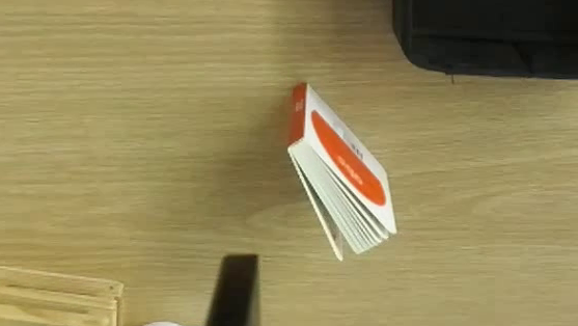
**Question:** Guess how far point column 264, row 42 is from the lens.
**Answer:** 0.529 metres.

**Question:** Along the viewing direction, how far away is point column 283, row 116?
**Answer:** 0.551 metres.

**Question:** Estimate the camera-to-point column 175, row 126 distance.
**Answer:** 0.558 metres.

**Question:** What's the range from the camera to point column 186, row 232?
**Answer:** 0.595 metres.

